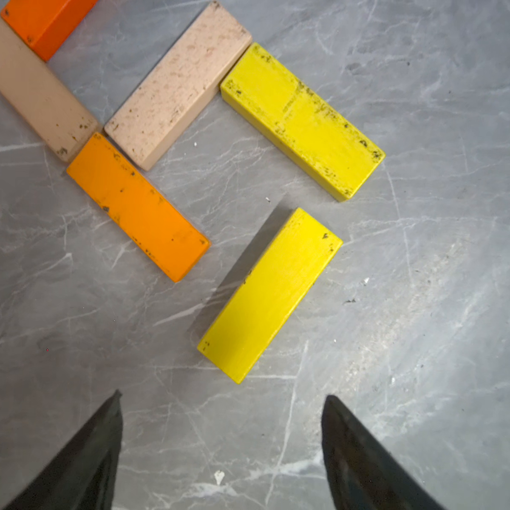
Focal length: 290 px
**Question:** Is the orange block @ (138, 211) small enough across to fit a 1 cm opening? Format: JSON
**Answer:** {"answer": false}

**Question:** Whats the length of the yellow block @ (270, 294)
(Unit: centimeters) Format: JSON
**Answer:** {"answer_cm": 8.9}

**Question:** Sanity check: how long is the orange block @ (138, 211) really, in centimeters? Format: JSON
**Answer:** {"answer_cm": 8.7}

**Question:** how wide would u say the yellow block @ (270, 294) is
(Unit: centimeters) Format: JSON
**Answer:** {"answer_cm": 2.9}

**Question:** i need the depth for the orange block @ (138, 211)
(Unit: centimeters) Format: JSON
**Answer:** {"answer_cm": 15.7}

**Question:** From where this photo was taken, how far away is the yellow block @ (270, 294), in centimeters? Format: JSON
**Answer:** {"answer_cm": 15.0}

